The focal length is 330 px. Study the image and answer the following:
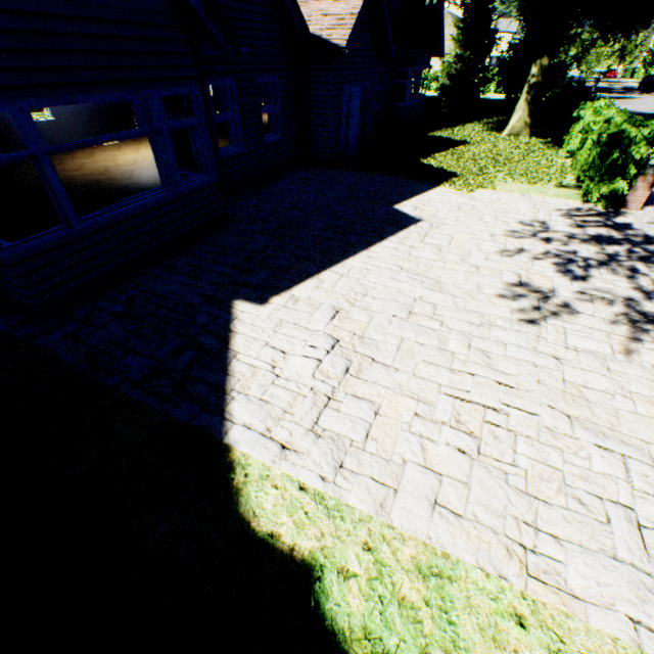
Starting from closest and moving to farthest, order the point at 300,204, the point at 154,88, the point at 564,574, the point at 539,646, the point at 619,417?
the point at 539,646
the point at 564,574
the point at 619,417
the point at 154,88
the point at 300,204

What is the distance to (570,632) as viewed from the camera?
2.22 m

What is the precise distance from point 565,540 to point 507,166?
12544mm

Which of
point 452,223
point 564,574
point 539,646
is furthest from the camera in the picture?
point 452,223

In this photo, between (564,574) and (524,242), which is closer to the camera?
(564,574)

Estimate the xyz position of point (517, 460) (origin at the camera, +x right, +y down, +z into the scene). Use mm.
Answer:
(1845, 1291, 3166)

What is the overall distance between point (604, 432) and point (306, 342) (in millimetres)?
3457

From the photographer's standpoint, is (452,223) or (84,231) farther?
(452,223)

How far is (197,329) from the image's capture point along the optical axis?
4641 millimetres

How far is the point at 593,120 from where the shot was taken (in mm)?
9695

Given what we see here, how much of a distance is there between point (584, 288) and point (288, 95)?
988cm

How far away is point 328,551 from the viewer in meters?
2.57

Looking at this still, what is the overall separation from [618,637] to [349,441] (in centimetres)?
225

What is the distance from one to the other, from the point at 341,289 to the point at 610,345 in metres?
3.85

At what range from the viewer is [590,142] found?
32.3 feet

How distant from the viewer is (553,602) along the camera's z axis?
2.34 metres

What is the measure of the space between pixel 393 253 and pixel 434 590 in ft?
17.5

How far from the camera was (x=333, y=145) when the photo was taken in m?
11.5

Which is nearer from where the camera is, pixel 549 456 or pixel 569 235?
pixel 549 456

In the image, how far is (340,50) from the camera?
366 inches

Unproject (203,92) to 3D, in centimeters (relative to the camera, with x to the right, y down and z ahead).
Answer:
(-282, -538, 750)

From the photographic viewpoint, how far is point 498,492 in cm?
293

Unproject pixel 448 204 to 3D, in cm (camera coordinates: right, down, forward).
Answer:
(321, -324, 868)
